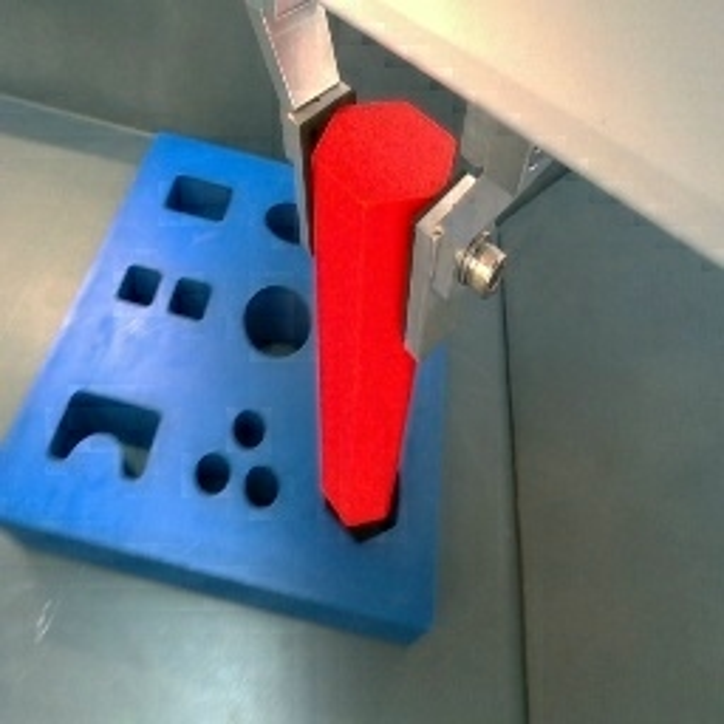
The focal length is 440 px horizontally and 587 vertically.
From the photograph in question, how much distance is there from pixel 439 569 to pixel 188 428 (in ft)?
0.542

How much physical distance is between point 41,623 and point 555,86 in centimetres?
29.8

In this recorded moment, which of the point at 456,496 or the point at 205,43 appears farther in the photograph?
the point at 205,43

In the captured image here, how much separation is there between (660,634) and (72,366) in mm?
329

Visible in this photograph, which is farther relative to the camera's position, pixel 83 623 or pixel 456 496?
pixel 456 496

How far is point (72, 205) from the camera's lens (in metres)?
0.361

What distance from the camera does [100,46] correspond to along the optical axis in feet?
1.226

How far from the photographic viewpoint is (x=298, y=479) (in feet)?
0.781

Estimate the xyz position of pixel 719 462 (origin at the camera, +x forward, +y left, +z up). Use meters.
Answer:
(0.227, -0.189, -0.039)

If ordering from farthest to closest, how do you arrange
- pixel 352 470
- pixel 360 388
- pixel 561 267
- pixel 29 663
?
1. pixel 561 267
2. pixel 29 663
3. pixel 352 470
4. pixel 360 388

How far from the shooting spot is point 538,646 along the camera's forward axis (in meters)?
0.254

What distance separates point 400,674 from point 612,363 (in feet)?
0.648

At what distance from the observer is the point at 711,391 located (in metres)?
0.240

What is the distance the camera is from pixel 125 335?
0.261 metres

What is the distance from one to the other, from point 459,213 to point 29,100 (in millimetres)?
468

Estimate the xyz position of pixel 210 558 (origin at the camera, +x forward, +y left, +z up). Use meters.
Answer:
(0.216, 0.070, -0.072)

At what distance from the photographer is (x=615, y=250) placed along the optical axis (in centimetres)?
31.3

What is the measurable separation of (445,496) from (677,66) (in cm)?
25.8

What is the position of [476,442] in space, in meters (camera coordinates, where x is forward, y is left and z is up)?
(0.317, -0.088, -0.044)

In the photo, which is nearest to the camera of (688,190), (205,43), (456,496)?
(688,190)

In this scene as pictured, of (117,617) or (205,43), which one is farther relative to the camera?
(205,43)

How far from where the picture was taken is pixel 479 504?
298mm

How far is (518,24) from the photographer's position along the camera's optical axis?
6.9 centimetres
